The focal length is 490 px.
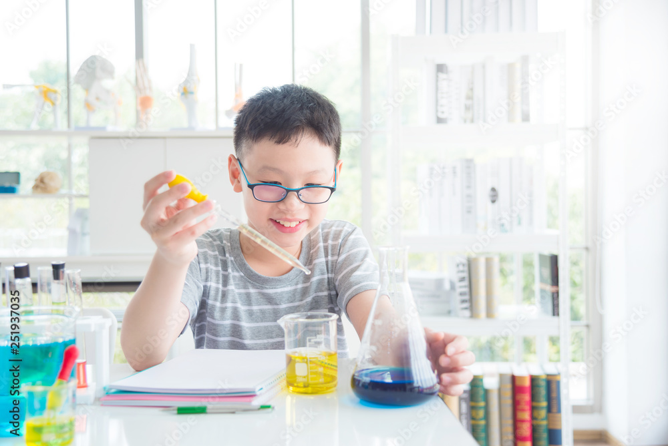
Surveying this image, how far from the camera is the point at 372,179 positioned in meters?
2.50

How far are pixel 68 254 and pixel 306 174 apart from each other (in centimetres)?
175

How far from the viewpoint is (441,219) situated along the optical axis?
194 cm

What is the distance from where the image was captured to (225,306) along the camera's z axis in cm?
107

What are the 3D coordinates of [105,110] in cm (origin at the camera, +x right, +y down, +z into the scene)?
(-107, -53, 231)

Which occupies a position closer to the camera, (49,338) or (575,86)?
(49,338)

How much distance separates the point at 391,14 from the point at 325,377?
2344mm

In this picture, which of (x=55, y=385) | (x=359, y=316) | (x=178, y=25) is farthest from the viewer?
(x=178, y=25)

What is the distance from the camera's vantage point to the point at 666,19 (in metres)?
2.12

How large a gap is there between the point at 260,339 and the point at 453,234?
3.53 feet

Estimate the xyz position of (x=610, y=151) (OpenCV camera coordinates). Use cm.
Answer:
(127, -33, 228)

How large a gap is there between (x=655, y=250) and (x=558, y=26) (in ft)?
3.94

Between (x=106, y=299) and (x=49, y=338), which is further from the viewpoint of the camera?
(x=106, y=299)

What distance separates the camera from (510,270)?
8.04 feet

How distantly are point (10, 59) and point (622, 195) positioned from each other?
10.00ft

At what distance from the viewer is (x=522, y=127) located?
1.87 m

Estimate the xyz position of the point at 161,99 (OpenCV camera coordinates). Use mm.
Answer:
(-895, -642, 2557)

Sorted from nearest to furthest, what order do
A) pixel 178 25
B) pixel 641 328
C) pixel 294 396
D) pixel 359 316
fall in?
pixel 294 396, pixel 359 316, pixel 641 328, pixel 178 25

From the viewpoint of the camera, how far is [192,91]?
7.28 ft

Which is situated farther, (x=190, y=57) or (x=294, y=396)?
(x=190, y=57)

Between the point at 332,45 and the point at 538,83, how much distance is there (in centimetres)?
108

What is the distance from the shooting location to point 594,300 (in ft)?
7.91

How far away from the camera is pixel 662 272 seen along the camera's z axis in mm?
2125
